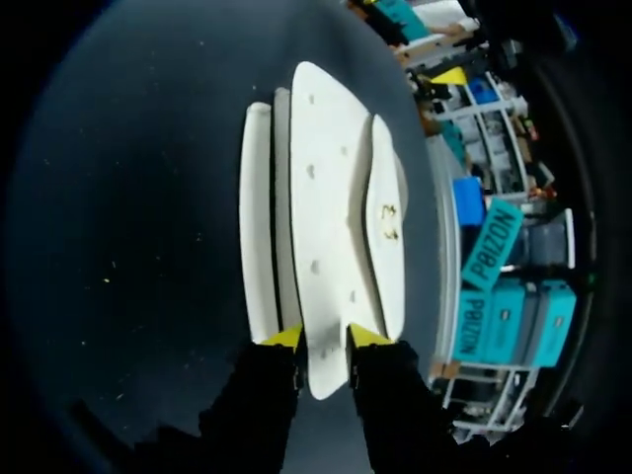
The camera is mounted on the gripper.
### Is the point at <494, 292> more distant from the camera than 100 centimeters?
Nope.

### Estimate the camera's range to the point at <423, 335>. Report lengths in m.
0.370 meters.

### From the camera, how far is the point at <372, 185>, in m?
0.141 meters.

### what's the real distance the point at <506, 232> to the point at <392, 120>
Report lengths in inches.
24.7 inches.

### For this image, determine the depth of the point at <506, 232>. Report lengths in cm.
56.5 centimeters.

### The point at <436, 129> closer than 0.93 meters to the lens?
Nope.

